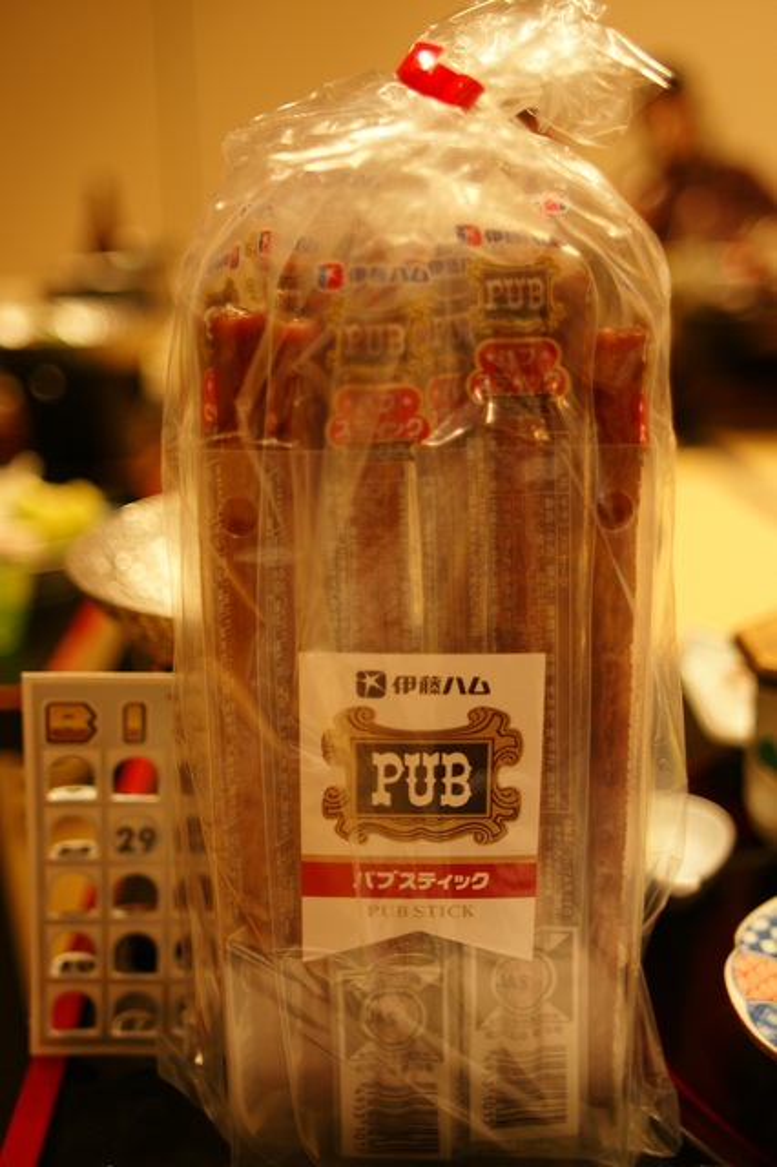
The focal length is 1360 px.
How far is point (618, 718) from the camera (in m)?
0.323
